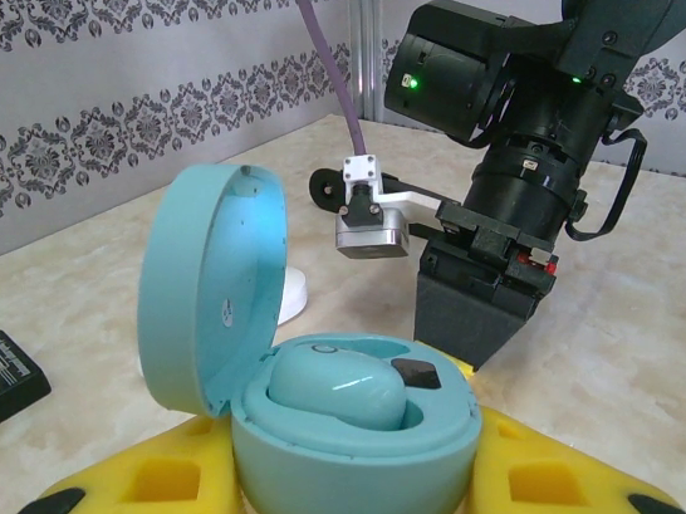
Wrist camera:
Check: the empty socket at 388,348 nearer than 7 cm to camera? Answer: nope
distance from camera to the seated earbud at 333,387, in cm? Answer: approximately 7.0 cm
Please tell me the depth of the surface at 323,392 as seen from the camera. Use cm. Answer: approximately 7.0 cm
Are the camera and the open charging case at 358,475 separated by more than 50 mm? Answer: yep
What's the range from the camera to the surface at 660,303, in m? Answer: approximately 0.357 m
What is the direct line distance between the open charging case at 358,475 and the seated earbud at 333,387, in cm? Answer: approximately 1.3 cm
